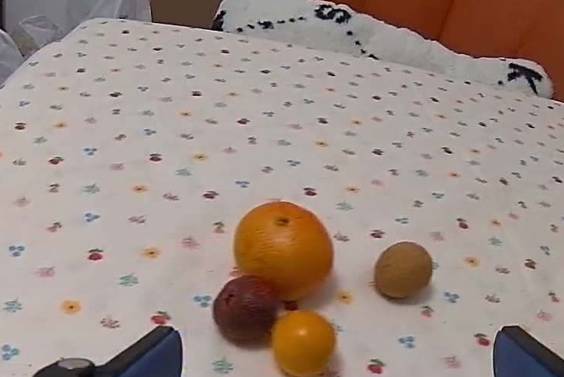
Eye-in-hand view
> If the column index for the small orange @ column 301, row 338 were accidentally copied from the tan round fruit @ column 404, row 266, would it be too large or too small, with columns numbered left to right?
too large
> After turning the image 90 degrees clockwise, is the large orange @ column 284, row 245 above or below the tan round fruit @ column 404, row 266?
above
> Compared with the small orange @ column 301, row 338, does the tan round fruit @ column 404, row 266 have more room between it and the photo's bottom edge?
yes
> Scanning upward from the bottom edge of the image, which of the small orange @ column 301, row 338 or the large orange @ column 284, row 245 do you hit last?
the large orange
